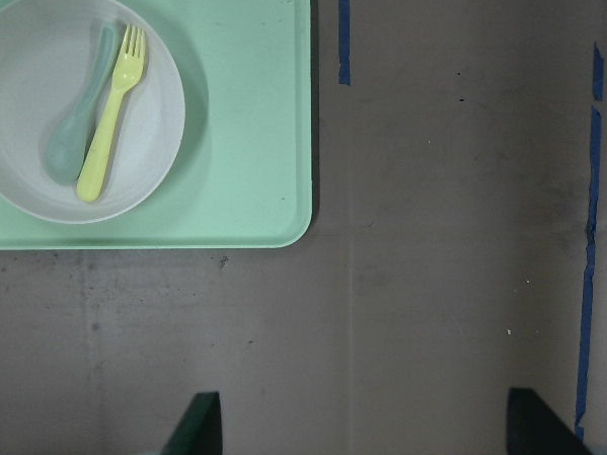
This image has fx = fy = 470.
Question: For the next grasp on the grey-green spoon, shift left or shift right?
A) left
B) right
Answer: A) left

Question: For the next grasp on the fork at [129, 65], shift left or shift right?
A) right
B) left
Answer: B) left

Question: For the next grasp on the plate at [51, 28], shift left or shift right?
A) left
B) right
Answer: A) left

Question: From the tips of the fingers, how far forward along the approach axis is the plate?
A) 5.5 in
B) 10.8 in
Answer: B) 10.8 in

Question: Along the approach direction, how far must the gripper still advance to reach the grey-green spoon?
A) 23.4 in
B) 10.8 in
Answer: B) 10.8 in

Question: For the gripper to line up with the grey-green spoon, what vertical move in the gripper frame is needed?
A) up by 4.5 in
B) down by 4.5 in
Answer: A) up by 4.5 in

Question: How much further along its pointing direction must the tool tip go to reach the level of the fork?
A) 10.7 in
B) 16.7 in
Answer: A) 10.7 in

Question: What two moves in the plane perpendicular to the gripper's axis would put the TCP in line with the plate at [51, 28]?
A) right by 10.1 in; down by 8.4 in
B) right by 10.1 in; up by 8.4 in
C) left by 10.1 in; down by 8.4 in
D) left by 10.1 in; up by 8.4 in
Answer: D) left by 10.1 in; up by 8.4 in

